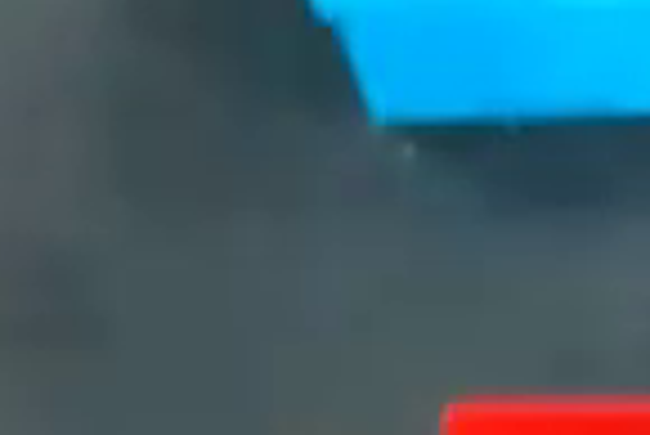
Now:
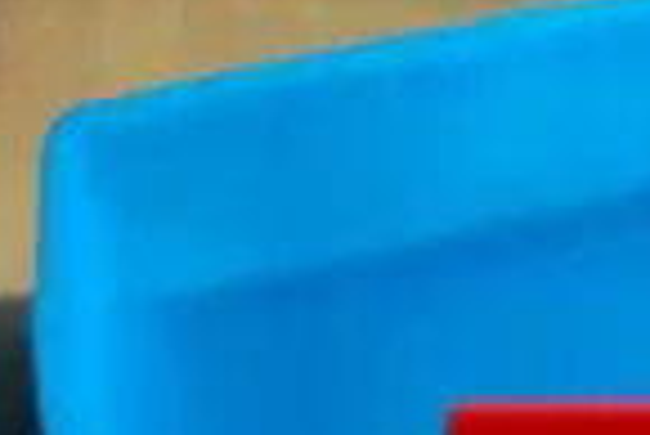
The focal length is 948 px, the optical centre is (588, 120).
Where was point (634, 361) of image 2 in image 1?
out of view
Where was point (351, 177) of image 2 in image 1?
out of view
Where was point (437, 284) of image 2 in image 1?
out of view
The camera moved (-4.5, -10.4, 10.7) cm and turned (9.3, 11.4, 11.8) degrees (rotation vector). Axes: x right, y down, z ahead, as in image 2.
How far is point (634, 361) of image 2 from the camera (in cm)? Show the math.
Same point in image 1: out of view, so can't triangulate
Depth by eye ≈ 22.5 cm
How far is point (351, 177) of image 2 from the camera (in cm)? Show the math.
Same point in image 1: out of view, so can't triangulate
Depth by eye ≈ 20.5 cm
